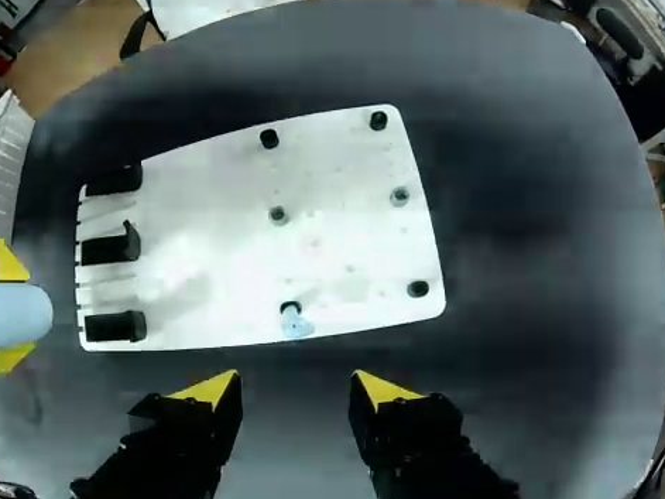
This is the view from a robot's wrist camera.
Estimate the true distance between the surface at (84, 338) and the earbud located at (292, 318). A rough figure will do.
around 20 centimeters
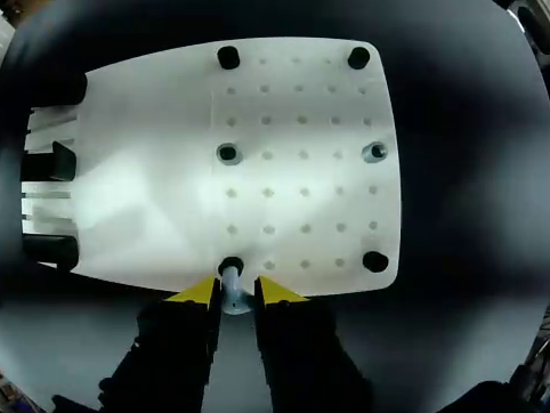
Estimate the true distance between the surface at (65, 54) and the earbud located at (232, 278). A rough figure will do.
around 26 centimeters
